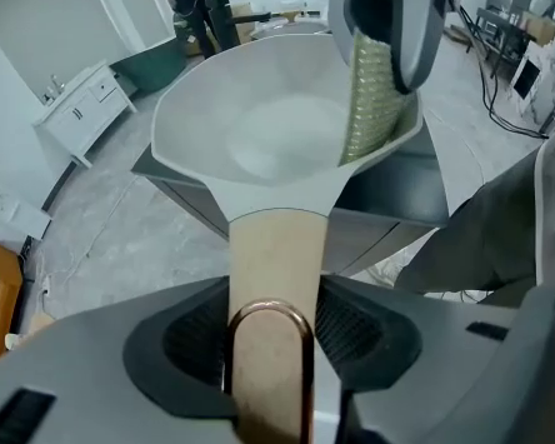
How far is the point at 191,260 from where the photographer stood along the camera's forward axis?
1.049 meters

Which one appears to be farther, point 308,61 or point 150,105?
point 150,105

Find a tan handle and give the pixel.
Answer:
(275, 272)

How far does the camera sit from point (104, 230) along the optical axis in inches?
47.81

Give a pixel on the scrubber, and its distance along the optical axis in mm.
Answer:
(374, 100), 91 mm

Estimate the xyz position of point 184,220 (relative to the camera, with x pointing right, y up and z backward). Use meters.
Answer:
(-0.601, -0.005, -1.154)

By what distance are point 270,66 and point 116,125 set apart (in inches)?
112.33

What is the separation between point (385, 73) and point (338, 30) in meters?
0.080

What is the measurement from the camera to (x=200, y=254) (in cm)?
105.7

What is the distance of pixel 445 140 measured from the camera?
3.462ft

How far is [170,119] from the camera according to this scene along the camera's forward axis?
0.631ft

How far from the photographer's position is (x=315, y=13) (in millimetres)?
2616

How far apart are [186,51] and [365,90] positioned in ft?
13.186

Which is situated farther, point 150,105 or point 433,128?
point 150,105

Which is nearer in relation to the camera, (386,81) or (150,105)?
(386,81)

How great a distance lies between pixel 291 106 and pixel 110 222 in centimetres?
169.1

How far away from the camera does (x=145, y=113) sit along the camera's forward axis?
182.4 cm

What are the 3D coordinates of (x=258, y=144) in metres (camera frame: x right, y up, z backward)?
(-0.028, 0.112, -0.257)

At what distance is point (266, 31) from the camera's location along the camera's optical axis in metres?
0.477
